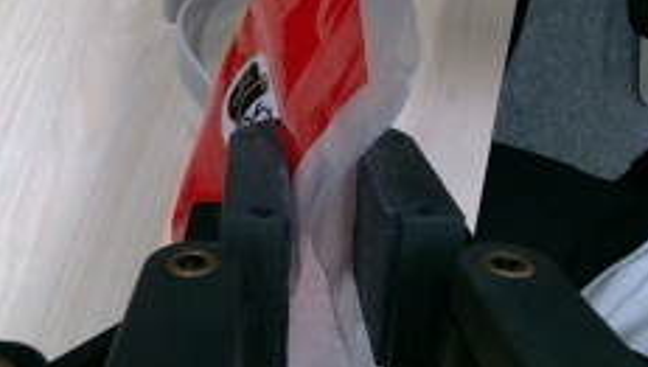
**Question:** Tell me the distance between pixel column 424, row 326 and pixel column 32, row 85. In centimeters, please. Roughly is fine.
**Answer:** 34 centimeters

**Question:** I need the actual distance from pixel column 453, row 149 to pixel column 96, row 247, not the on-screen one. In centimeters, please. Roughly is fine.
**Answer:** 23 centimeters

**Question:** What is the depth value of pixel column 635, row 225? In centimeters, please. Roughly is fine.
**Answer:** 48 centimeters

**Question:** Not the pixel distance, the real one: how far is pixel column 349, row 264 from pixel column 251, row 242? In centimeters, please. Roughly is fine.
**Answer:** 3 centimeters

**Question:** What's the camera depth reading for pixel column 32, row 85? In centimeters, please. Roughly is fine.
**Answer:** 36 centimeters

